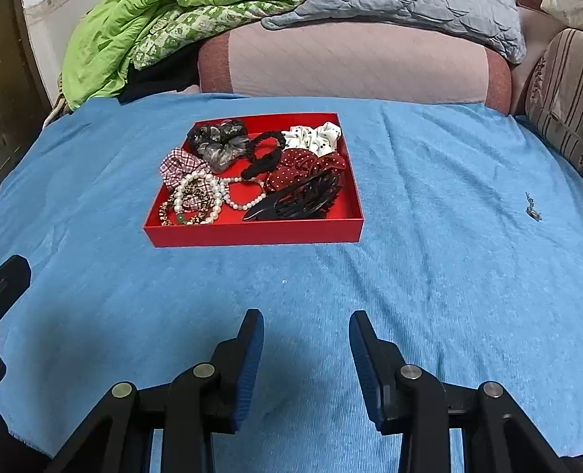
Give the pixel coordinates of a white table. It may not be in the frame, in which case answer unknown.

unknown

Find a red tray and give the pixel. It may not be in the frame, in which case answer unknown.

(255, 233)

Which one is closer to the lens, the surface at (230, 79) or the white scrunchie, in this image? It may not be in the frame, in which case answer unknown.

the white scrunchie

